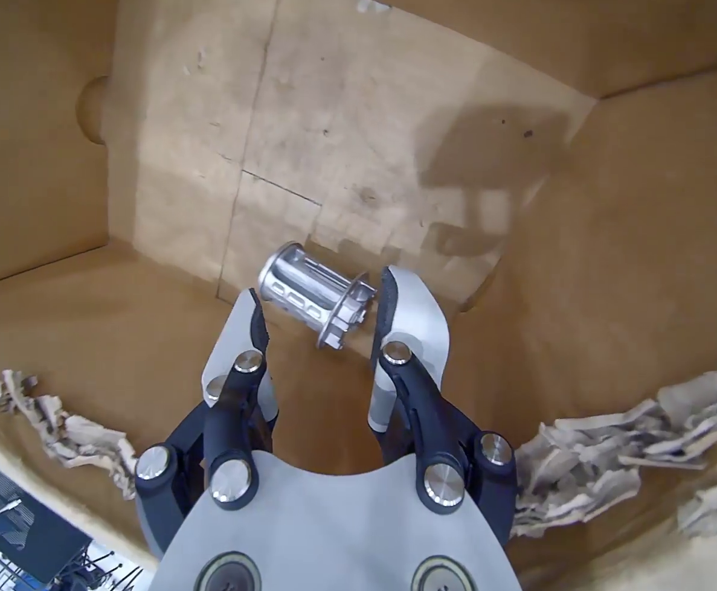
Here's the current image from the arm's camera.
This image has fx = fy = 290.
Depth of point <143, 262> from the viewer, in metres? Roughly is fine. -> approximately 0.26 m
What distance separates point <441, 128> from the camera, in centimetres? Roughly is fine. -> approximately 17 cm
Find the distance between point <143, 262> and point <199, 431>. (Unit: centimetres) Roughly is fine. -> approximately 25 cm
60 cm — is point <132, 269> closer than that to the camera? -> yes
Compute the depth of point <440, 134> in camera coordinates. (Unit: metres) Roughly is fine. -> approximately 0.17 m
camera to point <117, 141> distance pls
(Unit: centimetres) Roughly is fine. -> approximately 22 cm
